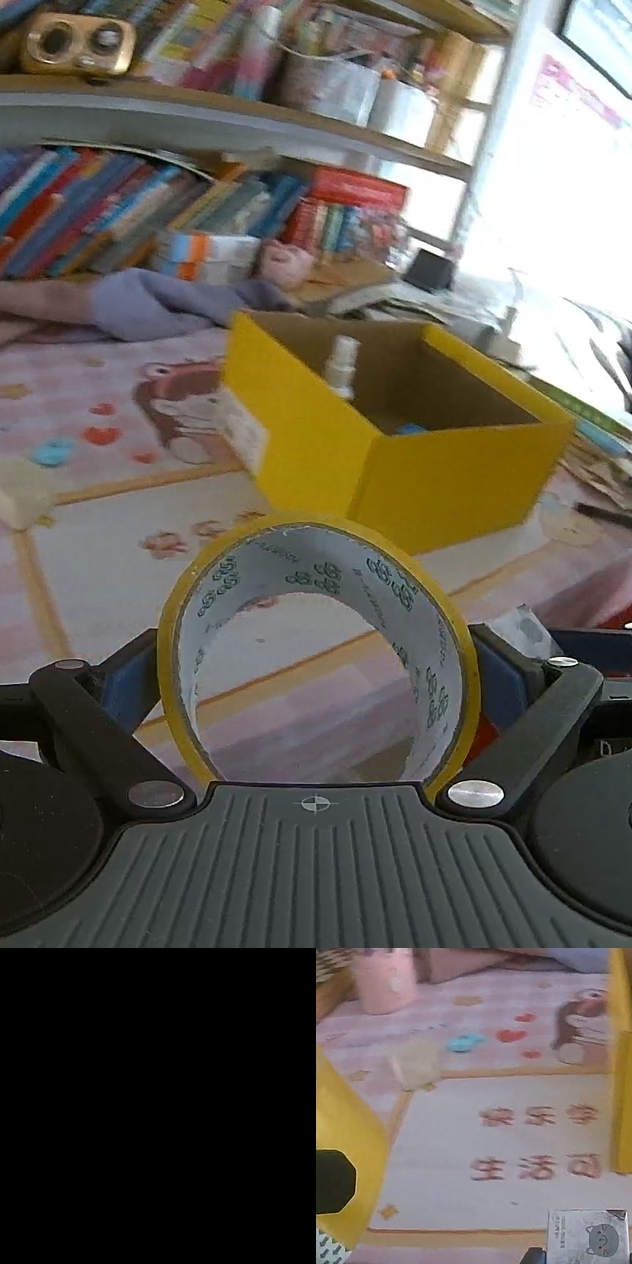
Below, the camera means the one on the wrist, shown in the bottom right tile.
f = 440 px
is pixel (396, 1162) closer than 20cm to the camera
nope

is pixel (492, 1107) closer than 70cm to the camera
yep

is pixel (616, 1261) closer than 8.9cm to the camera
nope

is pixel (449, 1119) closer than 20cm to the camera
nope

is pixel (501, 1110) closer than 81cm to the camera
yep

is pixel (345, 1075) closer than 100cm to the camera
yep

